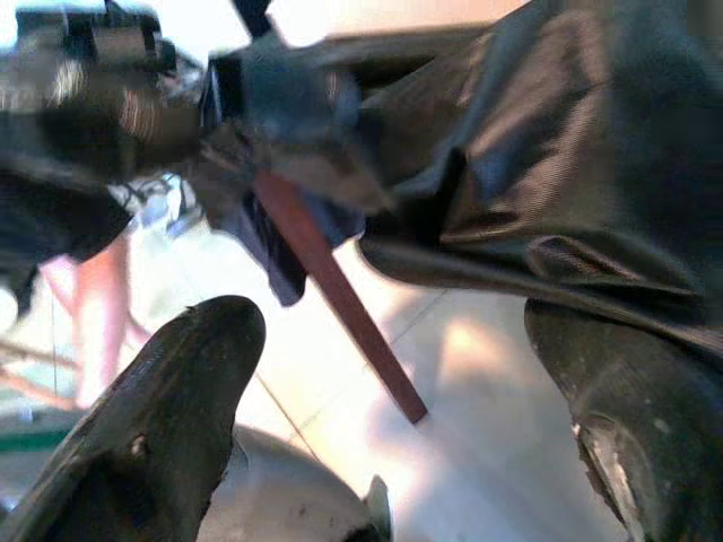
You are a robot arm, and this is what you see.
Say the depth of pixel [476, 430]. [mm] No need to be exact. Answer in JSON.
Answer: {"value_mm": 820}
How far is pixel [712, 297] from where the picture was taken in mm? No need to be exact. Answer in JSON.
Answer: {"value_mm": 70}
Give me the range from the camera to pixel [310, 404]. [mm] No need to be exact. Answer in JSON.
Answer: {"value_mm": 984}
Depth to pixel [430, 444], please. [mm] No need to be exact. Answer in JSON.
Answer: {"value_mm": 828}
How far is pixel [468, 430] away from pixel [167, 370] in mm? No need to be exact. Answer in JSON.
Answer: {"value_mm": 838}
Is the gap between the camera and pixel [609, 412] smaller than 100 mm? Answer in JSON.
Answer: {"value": true}
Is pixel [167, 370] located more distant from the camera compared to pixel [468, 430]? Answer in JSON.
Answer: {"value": false}
